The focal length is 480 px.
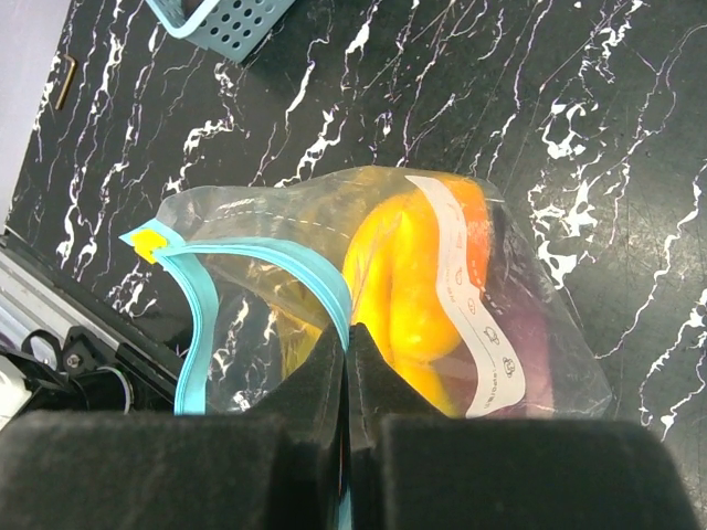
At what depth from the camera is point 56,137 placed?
22.36 inches

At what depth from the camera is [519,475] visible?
32mm

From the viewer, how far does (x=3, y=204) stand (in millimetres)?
611

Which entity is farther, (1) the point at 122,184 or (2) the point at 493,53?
(1) the point at 122,184

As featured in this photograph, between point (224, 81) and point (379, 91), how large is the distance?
16.4 cm

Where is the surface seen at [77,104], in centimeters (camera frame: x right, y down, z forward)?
(-32.0, -18.7, 55.3)

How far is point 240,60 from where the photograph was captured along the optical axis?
45.2cm

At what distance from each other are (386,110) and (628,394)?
0.280 metres

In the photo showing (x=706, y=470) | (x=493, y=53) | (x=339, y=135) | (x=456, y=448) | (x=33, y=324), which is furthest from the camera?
(x=33, y=324)

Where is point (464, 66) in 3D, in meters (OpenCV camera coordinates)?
(0.087, -0.155, 0.374)

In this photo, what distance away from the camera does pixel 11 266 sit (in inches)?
23.77

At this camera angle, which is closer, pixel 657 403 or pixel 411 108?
pixel 657 403

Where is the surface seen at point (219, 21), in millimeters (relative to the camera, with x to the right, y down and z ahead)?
(-110, -199, 390)

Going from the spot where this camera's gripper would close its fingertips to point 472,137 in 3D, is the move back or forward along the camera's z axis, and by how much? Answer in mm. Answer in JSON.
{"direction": "forward", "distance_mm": 222}

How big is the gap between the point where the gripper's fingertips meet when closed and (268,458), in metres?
0.113

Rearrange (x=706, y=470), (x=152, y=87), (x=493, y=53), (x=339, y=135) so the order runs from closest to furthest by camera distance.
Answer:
(x=706, y=470), (x=493, y=53), (x=339, y=135), (x=152, y=87)

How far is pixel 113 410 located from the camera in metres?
0.466

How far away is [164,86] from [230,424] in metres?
0.539

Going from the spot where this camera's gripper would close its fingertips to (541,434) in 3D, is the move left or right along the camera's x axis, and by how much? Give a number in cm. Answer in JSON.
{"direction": "right", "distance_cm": 1.6}

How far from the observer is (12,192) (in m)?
0.604

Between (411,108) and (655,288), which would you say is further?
(411,108)

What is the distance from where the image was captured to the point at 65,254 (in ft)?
1.835

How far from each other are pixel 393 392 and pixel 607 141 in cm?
31.6

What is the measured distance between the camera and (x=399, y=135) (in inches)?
15.55

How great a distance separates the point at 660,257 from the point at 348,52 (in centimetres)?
29.2

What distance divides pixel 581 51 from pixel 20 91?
2.043ft

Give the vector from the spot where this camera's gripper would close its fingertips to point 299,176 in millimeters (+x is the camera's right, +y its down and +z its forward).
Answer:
(-46, -100, 282)
